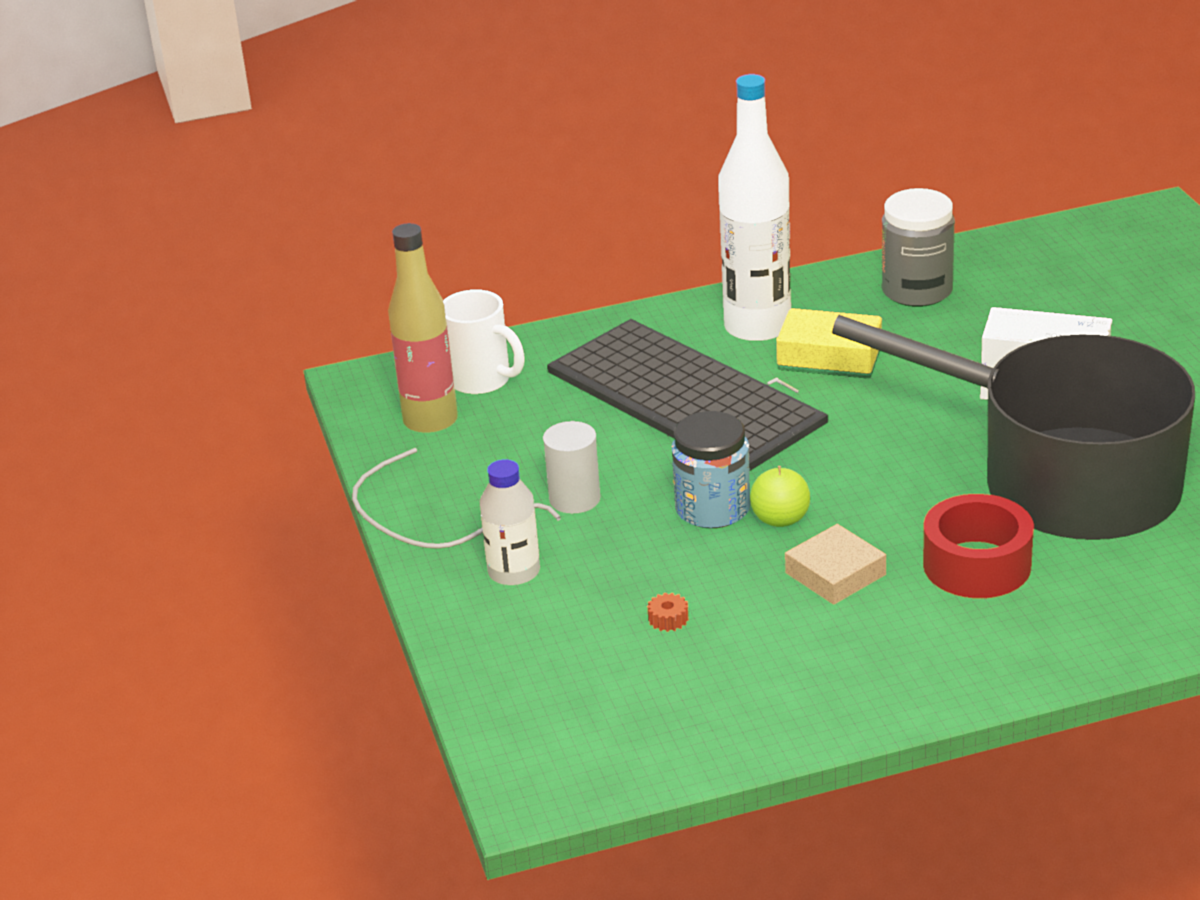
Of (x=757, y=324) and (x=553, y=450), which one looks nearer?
(x=553, y=450)

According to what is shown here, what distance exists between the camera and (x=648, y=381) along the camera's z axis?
250.1 centimetres

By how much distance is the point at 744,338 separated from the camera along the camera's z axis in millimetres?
2588

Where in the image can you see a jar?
[918,248]

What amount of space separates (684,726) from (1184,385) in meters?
0.63

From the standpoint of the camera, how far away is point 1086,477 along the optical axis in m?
2.20

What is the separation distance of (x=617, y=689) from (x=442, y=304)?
51.9 cm

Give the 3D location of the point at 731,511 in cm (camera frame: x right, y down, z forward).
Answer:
(13.1, 6.1, 228.1)

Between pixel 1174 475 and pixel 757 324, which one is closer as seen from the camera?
pixel 1174 475

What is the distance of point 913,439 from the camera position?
2.40m

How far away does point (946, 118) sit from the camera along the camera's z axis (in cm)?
438.3

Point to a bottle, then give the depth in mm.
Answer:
[754,224], 2501 mm

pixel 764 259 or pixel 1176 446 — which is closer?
pixel 1176 446

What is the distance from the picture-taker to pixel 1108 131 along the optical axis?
429.6cm

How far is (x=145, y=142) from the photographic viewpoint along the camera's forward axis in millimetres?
4519

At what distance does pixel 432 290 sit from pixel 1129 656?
0.81 m

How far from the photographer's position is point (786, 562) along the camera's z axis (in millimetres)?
2218

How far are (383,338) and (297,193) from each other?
57.7 centimetres

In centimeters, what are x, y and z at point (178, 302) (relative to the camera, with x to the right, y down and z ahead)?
(-73.1, -25.6, 398.8)
